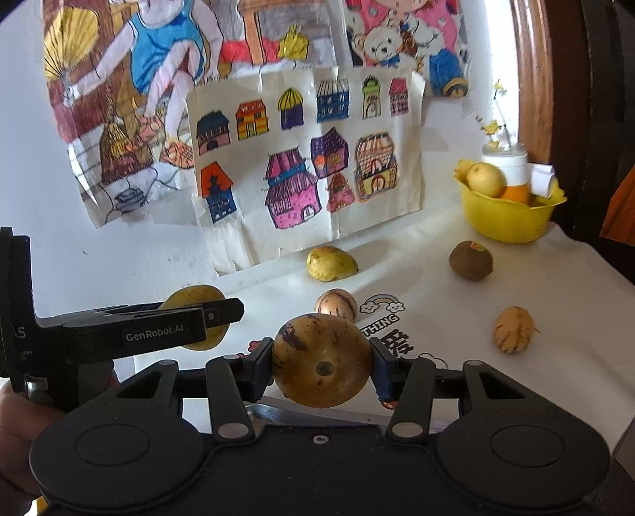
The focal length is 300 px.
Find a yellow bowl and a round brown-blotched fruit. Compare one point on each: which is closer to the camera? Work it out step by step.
Yellow bowl: pixel (504, 218), depth ~ 39.2 cm
Round brown-blotched fruit: pixel (322, 360), depth ~ 11.2 cm
Compare the depths: 11.2 < 39.2
Closer: round brown-blotched fruit
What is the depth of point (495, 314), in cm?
33.3
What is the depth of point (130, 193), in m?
0.310
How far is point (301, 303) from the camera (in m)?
0.408
